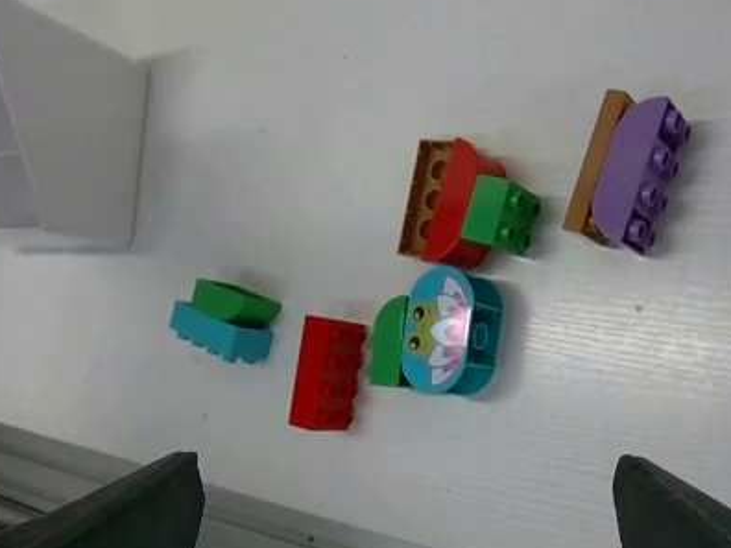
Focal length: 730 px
Seen from the camera, the green brick at column 501, row 216 lies at a depth of 339 mm.
Based on the photo, the length of the purple brick at column 641, row 166 is estimated at 63 mm.
